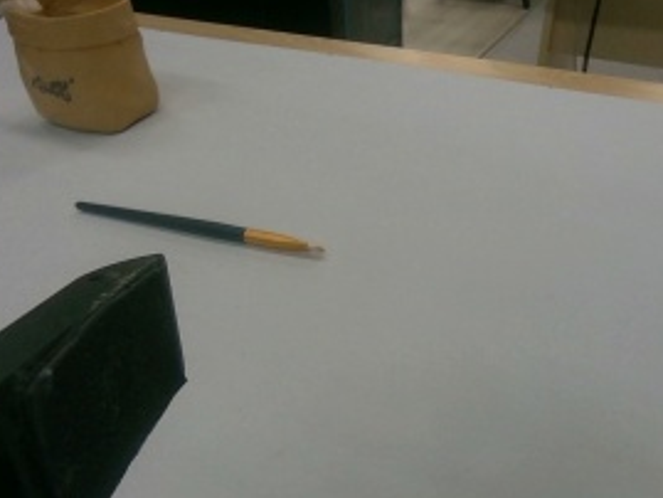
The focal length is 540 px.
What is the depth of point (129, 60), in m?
0.361
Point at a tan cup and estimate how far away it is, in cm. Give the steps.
Position in the image: (89, 82)
Endpoints: (22, 80), (142, 41)
Span in pixels = sqrt((142 - 22)^2 + (80 - 41)^2) = 126 px
Actual span: about 8.3 cm
Depth = focal length * actual span / span in pixels = 540 * 8.3 / 126 = 35.6 cm
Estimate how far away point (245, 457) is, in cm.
18.6
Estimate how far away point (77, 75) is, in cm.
34.5
